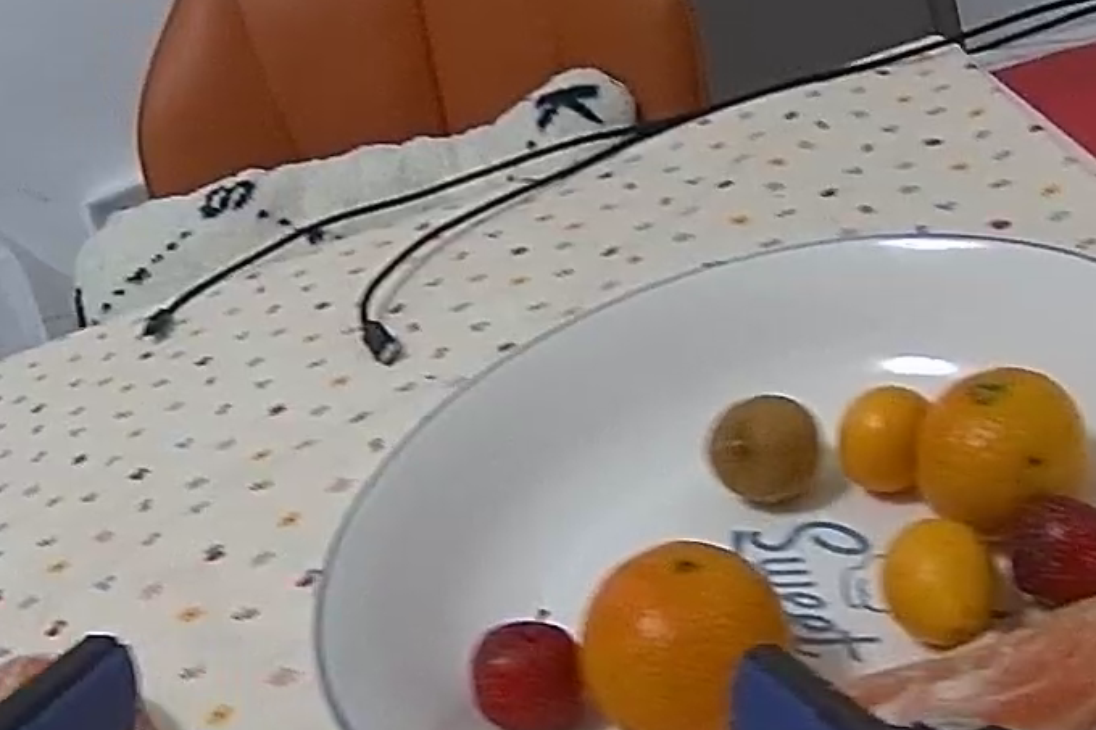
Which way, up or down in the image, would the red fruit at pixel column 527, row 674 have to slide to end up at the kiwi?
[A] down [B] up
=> [B]
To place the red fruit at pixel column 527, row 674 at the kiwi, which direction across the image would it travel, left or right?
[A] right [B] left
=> [A]
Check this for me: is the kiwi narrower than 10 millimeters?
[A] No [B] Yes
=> [A]
